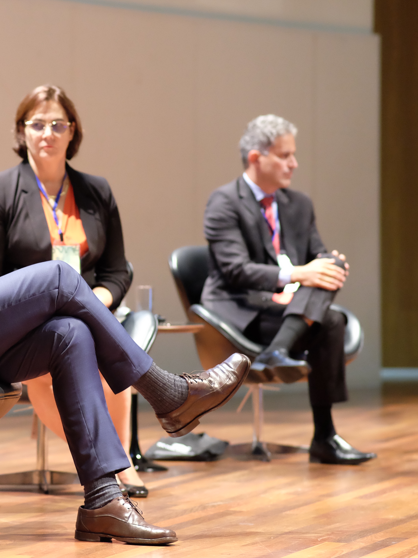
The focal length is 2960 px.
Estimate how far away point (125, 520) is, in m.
7.766
